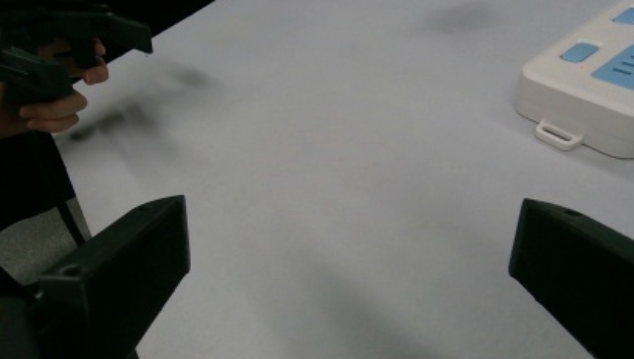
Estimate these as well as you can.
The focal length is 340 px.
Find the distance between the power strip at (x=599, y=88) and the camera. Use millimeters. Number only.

165

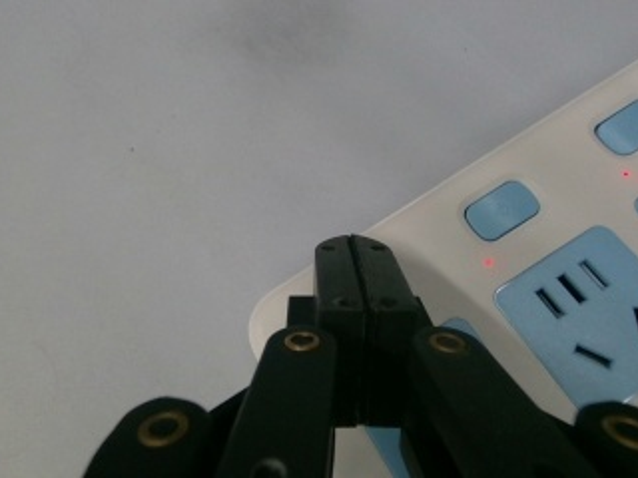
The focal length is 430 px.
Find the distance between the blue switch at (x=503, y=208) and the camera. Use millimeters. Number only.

113

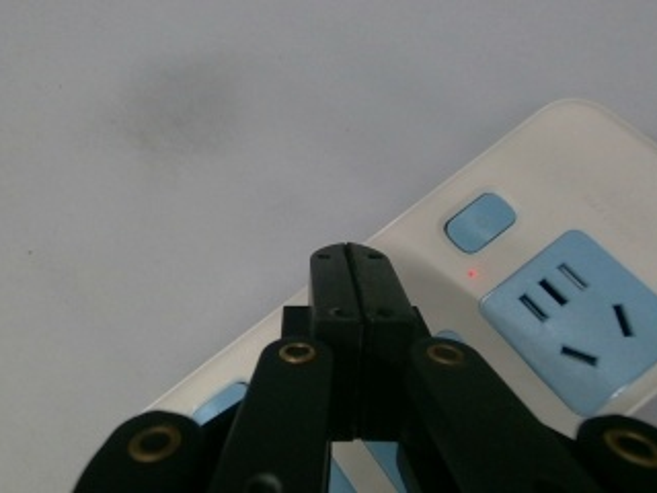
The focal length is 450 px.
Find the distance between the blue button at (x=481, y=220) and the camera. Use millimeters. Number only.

122

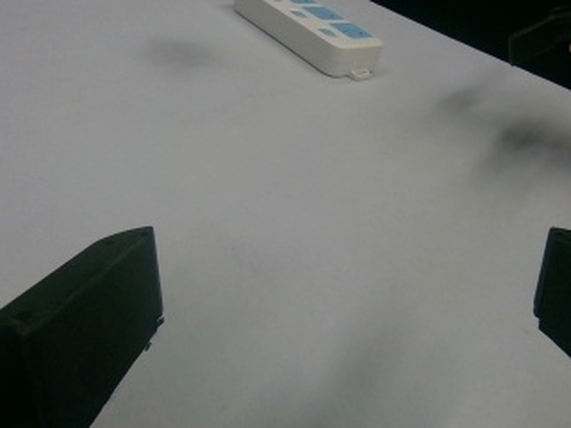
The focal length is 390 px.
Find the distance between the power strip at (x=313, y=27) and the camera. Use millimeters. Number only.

355

